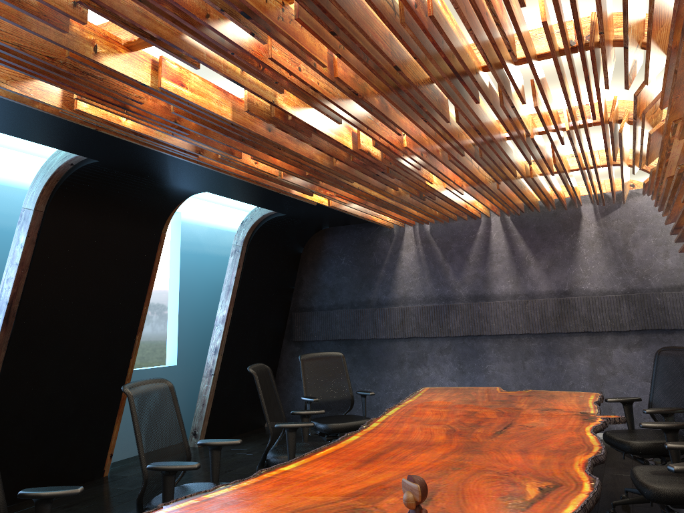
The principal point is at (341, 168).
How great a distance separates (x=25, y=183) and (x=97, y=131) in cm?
278

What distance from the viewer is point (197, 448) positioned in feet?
25.6

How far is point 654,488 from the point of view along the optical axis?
3222mm

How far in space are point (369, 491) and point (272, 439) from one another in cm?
214

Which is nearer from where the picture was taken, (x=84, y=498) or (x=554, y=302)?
(x=84, y=498)

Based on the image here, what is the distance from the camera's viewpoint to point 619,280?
7611mm

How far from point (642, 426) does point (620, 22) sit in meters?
2.56

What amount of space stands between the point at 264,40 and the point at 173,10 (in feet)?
1.58

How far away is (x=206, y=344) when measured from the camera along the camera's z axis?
9059 millimetres

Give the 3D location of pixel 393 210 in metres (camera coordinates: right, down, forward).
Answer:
(0.66, 0.54, 7.60)

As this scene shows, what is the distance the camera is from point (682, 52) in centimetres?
279

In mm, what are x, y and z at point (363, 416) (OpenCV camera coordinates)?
(231, 2632, 6220)

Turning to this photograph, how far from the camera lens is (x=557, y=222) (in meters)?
8.09

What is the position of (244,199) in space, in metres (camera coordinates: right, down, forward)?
(-1.18, 0.37, 7.11)

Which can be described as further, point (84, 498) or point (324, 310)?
point (324, 310)

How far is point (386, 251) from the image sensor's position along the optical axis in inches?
358

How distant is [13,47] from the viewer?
292cm

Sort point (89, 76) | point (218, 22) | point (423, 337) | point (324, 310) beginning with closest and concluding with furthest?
point (218, 22), point (89, 76), point (423, 337), point (324, 310)

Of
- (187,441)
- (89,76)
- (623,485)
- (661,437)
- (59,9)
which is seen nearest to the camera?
(59,9)

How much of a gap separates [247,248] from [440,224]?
9.45 ft

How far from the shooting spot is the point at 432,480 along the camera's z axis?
8.60ft

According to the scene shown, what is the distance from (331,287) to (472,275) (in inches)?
89.4
